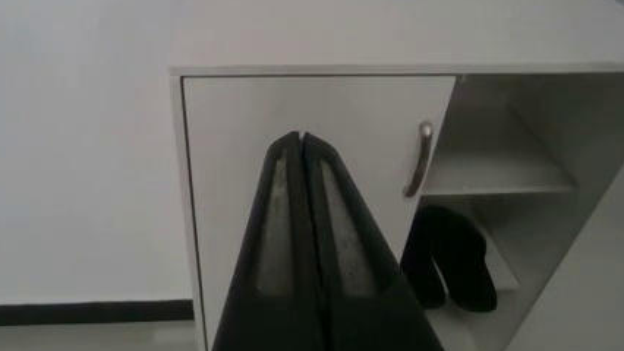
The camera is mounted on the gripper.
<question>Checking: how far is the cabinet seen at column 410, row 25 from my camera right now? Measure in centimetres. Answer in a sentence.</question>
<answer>The depth of the cabinet seen at column 410, row 25 is 46.6 centimetres.</answer>
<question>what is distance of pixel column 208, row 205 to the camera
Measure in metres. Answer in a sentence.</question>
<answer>In this image, the depth of pixel column 208, row 205 is roughly 0.453 metres.</answer>
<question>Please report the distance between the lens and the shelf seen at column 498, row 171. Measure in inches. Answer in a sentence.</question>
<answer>Relative to the camera, the shelf seen at column 498, row 171 sits at a depth of 25.0 inches.</answer>
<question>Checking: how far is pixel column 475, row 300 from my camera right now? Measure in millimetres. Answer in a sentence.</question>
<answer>The estimated depth of pixel column 475, row 300 from the camera is 729 millimetres.</answer>
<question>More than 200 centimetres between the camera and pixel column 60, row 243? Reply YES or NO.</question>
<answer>NO</answer>
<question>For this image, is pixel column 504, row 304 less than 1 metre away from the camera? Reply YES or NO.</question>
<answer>YES</answer>
